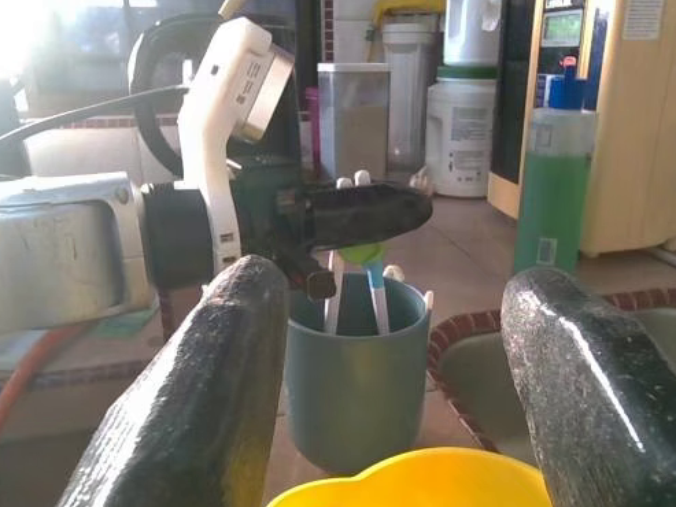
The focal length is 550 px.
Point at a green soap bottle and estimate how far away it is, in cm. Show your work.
Pixel: (562, 129)
Edges: (525, 162), (588, 171)
Size in the image = sqrt((588 - 525)^2 + (171 - 162)^2) = 64 px
Actual size: about 5.6 cm
Distance from the camera = focal length * actual size / size in the image = 550 * 5.6 / 64 = 48.1 cm
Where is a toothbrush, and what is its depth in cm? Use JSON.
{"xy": [328, 308], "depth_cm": 29.8}
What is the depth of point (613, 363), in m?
0.07
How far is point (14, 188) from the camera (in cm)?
21.8
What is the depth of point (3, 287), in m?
0.20
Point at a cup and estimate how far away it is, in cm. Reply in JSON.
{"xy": [355, 380], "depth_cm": 27.2}
